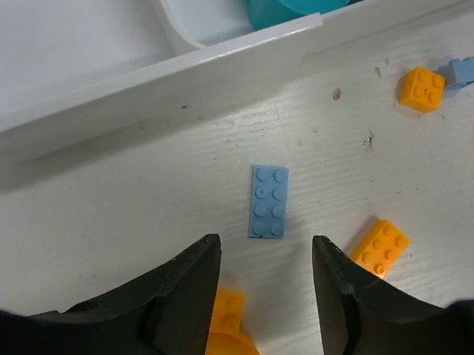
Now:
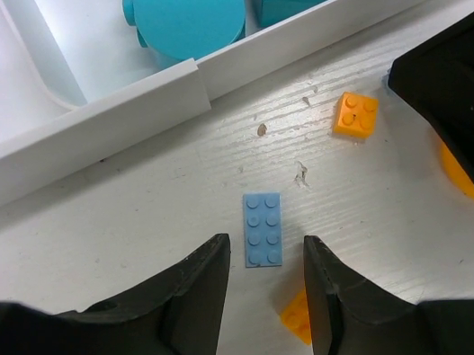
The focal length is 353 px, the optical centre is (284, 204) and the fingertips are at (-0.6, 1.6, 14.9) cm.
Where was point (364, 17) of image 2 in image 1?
out of view
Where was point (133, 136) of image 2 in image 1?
[226, 84]
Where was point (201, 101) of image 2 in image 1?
[297, 57]
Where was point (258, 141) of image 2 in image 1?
[333, 105]
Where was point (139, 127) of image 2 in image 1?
[239, 75]
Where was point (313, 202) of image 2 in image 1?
[377, 167]
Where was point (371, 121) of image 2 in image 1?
[437, 96]
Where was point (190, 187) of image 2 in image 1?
[267, 142]
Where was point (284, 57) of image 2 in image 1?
[370, 27]
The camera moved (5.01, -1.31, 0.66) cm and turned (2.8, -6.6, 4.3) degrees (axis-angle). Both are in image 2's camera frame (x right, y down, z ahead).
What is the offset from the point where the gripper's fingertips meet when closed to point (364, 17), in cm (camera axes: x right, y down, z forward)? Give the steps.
In image 1: out of view, so can't triangulate
Depth by eye ≈ 14.9 cm
Right of the camera = (x − centre x) × depth ÷ focal length = (364 − 284) × 14.9 ÷ 353 = 3.4 cm
Down from the camera = (y − centre y) × depth ÷ focal length = (17 − 204) × 14.9 ÷ 353 = -7.9 cm
From the fingertips = (right, down, depth) − fingertips = (3.4, -7.9, 14.9) − (-0.6, 1.6, 14.9) = (4.0, -9.5, 0.0) cm
Between the fingers? no
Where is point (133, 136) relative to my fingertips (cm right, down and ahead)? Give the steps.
In image 1: (226, 84)
Lens distortion: small
Without the rotation = (226, 84) rotated by (-2.8, 6.6, -4.3) degrees = (260, 107)
Shift in x = 260 − 133 = 127 px
Pixels from centre = 260 − 284 = -24 px
Depth = (focal length × move right − pixels from centre × move ahead) ÷ shift = (353 × 5.01 − (-24) × 0.66) ÷ 127 = (1768.53 − (-15.84)) ÷ 127 = 1784.37 ÷ 127 = 14.1 cm
Right of the camera = (x − centre x) × depth ÷ focal length = (133 − 284) × 14.1 ÷ 353 = -6.0 cm
Down from the camera = (y − centre y) × depth ÷ focal length = (136 − 204) × 14.1 ÷ 353 = -2.7 cm
From the fingertips = (right, down, depth) − fingertips = (-6.0, -2.7, 14.1) − (-0.6, 1.6, 14.9) = (-5.4, -4.3, -0.8) cm
Between the fingers? no
